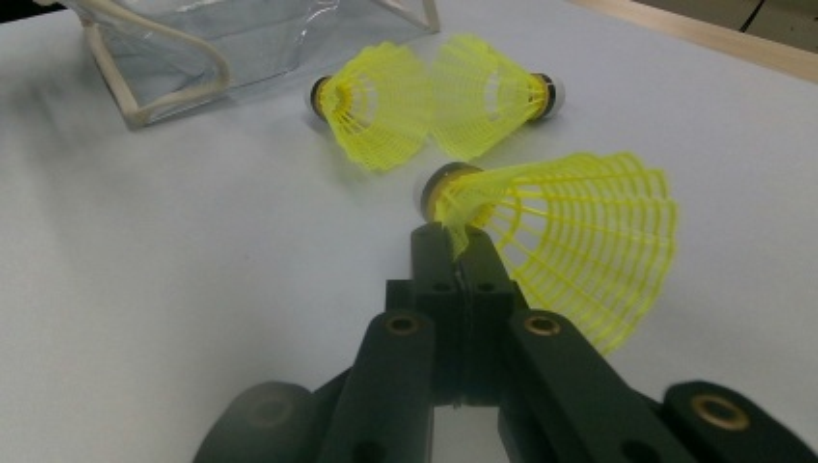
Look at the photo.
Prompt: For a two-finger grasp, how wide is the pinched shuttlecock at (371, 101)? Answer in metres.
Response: 0.062 metres

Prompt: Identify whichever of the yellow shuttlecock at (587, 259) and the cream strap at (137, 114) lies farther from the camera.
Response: The cream strap

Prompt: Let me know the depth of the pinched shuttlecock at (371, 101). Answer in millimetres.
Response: 250 millimetres

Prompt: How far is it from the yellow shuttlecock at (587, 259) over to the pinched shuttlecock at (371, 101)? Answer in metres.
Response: 0.154 metres

